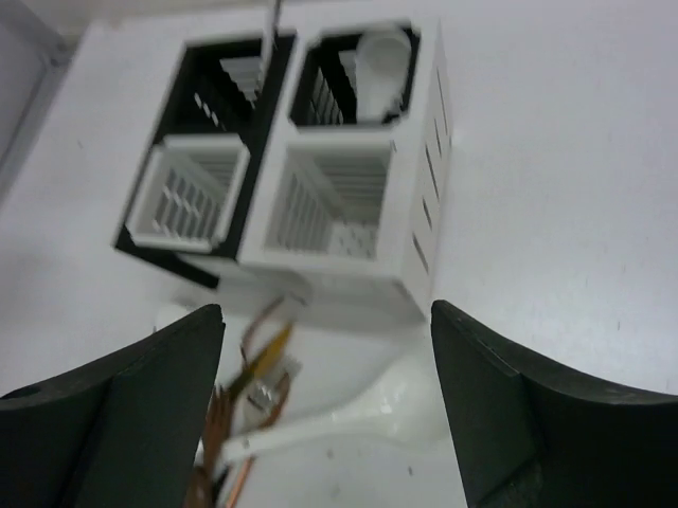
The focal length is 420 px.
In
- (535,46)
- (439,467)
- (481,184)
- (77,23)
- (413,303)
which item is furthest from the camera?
(77,23)

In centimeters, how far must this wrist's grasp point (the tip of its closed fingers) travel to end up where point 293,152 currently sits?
16.7

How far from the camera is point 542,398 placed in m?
0.066

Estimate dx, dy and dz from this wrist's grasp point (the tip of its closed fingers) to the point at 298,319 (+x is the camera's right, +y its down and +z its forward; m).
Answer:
(-0.034, 0.037, 0.231)

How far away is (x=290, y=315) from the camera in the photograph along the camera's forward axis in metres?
0.383

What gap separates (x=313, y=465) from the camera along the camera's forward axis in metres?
0.336

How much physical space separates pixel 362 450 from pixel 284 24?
19.09 inches

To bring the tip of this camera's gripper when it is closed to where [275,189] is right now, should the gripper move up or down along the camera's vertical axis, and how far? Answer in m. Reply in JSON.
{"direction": "up", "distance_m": 0.063}

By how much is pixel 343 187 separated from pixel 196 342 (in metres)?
0.222

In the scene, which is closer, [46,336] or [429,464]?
[429,464]

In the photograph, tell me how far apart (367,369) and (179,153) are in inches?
9.02

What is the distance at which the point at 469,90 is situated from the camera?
0.406m

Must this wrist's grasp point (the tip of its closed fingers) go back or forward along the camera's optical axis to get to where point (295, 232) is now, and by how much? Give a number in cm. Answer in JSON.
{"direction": "forward", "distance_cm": 15.6}

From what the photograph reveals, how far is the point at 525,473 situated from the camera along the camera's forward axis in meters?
0.072

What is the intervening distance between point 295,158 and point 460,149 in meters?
0.176

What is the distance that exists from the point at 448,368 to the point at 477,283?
0.236 metres

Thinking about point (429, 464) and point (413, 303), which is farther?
point (429, 464)

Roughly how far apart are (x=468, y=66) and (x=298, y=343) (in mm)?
318

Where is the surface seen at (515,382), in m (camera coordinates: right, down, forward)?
(0.032, 0.023, 0.077)

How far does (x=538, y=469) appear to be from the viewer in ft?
0.219

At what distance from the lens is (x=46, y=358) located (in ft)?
1.489

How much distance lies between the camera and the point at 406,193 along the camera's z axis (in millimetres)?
245

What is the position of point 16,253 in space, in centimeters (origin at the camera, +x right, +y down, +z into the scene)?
(-41.0, -0.4, 52.3)

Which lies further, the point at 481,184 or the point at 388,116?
the point at 481,184

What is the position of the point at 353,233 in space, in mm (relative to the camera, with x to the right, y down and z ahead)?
(11, -21, 370)

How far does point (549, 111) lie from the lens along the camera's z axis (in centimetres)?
37.5

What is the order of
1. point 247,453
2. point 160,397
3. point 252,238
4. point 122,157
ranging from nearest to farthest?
point 160,397, point 252,238, point 247,453, point 122,157
